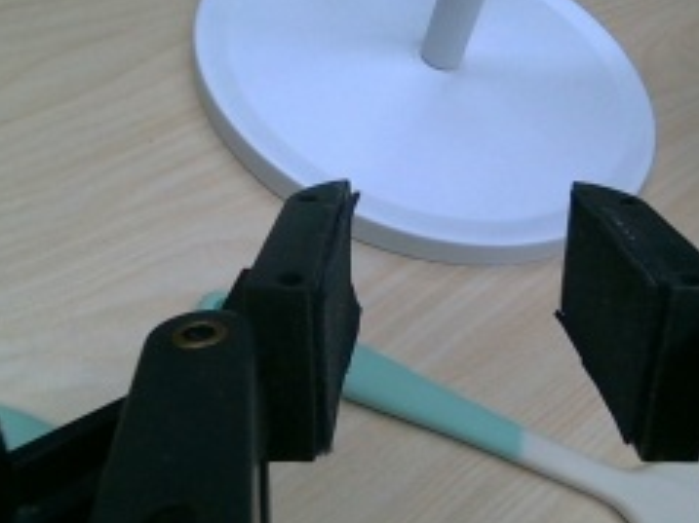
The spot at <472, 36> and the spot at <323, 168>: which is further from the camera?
spot at <472, 36>
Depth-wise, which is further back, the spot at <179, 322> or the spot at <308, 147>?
spot at <308, 147>
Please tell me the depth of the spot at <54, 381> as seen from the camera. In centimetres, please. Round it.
19
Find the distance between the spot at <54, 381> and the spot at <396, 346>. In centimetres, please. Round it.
10
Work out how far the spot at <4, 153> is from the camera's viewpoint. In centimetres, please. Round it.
23
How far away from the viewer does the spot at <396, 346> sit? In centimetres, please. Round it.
21
